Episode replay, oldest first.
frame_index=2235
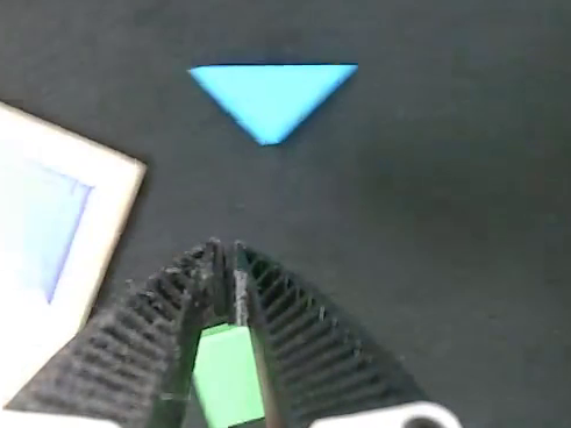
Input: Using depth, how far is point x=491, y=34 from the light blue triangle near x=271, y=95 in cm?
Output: 7.2
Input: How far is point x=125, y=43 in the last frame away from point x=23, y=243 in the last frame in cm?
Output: 7.5
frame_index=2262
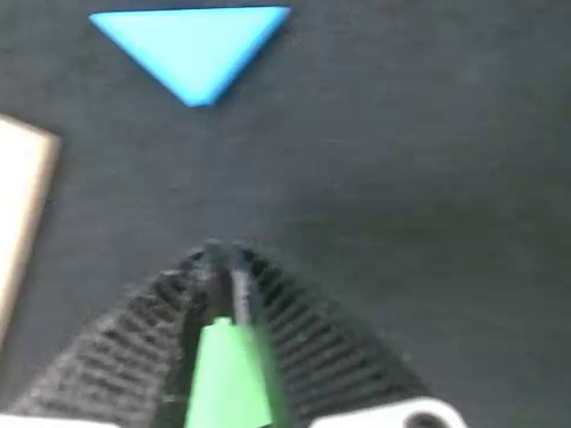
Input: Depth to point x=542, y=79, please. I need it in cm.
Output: 15.2
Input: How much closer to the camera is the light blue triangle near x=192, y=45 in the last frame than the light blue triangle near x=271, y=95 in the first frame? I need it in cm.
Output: 2.6
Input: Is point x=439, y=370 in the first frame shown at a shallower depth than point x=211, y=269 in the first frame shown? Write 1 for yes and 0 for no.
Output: 0
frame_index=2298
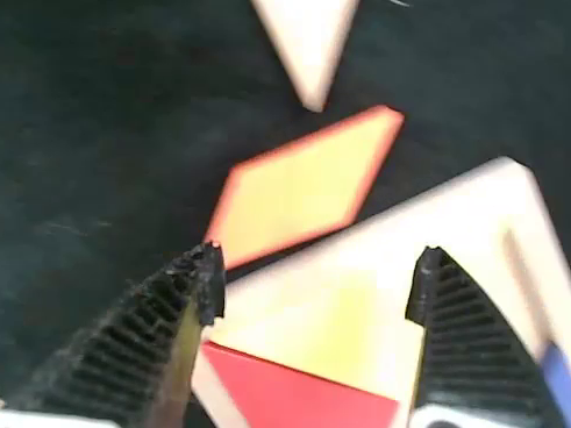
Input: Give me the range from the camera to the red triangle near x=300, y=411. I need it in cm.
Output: 17.4
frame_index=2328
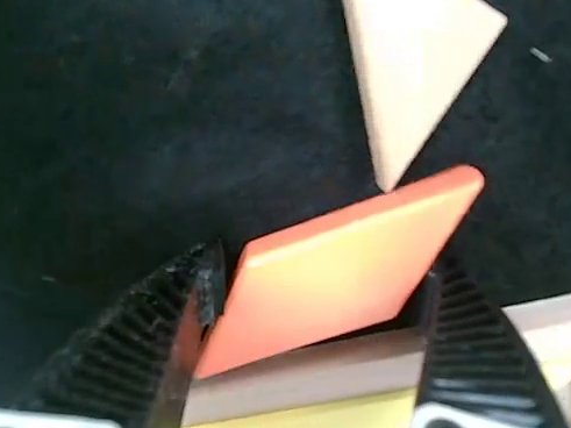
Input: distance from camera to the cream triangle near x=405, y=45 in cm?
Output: 9.1
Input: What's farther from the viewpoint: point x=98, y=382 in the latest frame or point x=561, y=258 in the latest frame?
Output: point x=561, y=258 in the latest frame
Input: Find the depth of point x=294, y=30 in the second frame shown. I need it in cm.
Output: 14.3
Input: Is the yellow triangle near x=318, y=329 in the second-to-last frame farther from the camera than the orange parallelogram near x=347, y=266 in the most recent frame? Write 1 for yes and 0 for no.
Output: 1
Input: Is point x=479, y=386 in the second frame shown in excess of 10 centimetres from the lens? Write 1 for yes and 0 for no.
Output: 1
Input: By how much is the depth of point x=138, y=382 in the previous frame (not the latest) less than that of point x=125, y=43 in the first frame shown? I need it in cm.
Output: 7.3
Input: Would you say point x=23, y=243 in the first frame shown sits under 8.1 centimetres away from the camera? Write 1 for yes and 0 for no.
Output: 0
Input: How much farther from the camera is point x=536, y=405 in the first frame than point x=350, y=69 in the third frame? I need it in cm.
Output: 6.0
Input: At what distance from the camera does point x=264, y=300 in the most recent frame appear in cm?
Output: 11.8
